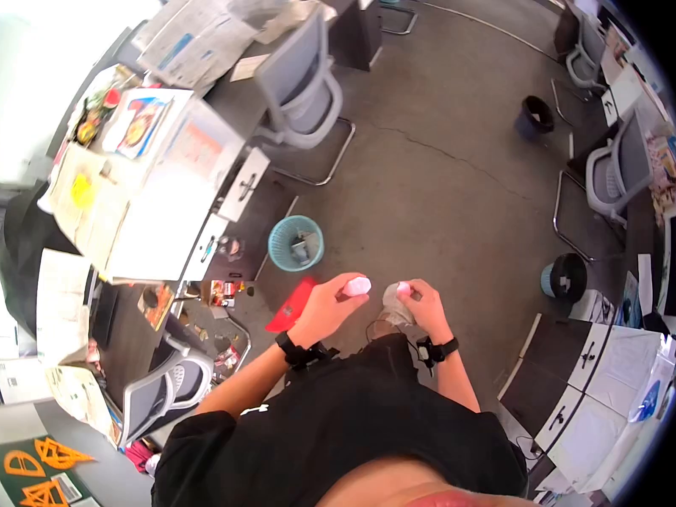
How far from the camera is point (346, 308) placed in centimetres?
42.9

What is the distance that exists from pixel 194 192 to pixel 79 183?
1.518 ft

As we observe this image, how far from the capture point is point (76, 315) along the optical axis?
2.363ft

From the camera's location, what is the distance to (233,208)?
0.941 metres

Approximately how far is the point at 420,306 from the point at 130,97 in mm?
1198

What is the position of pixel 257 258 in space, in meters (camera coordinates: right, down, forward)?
(-0.425, 0.025, 1.331)

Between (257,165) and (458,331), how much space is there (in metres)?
1.524

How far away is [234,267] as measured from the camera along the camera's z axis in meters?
1.170

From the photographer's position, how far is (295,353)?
403 mm

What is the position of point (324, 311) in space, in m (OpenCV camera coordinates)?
(-0.022, 0.095, 0.424)

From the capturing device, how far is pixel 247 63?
0.921m

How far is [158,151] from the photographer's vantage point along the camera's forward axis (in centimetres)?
54.8

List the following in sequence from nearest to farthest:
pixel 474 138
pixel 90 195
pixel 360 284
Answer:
pixel 360 284
pixel 90 195
pixel 474 138

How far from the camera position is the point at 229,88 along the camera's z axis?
912 millimetres

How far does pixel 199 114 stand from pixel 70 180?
57.1 centimetres

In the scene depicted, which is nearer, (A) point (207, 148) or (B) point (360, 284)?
(B) point (360, 284)

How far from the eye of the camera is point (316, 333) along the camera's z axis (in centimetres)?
41.5

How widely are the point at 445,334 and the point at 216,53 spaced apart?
139.5 centimetres

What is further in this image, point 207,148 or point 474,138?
point 474,138

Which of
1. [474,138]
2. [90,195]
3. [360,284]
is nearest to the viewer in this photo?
[360,284]

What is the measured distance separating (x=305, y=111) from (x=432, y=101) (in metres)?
1.026

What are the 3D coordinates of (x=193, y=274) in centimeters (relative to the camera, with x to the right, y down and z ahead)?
(-59.4, 9.0, 95.8)

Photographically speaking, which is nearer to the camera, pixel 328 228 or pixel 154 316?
pixel 154 316
